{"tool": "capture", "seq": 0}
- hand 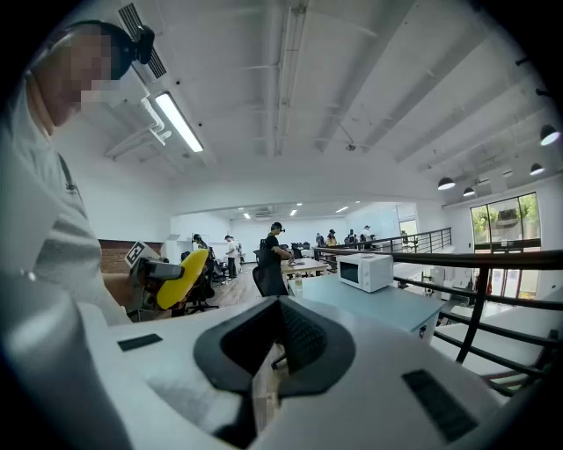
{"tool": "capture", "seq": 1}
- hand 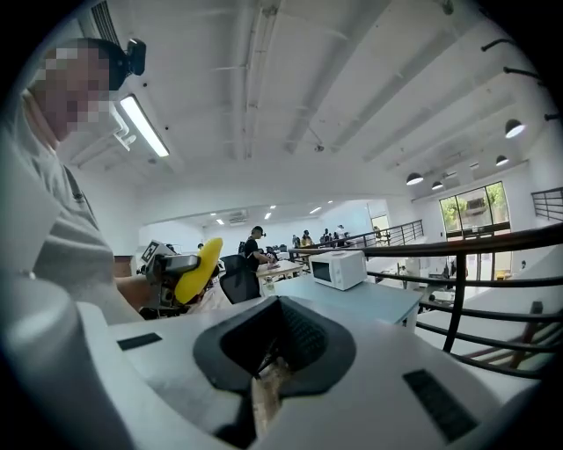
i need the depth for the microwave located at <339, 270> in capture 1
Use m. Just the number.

0.88

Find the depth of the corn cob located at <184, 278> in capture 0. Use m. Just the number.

0.21

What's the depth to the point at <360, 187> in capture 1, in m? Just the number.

3.80

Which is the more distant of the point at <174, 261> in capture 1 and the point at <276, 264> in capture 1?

point at <276, 264> in capture 1

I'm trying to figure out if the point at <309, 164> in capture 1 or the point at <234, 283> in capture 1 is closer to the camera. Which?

point at <234, 283> in capture 1

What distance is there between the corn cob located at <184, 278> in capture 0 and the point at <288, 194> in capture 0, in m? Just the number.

2.91

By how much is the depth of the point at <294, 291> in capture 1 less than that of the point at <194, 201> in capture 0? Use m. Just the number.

1.69

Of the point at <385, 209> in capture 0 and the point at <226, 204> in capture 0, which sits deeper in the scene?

point at <385, 209> in capture 0

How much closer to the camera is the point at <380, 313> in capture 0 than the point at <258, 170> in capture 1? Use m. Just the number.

2.43

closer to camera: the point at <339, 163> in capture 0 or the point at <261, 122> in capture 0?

point at <261, 122> in capture 0

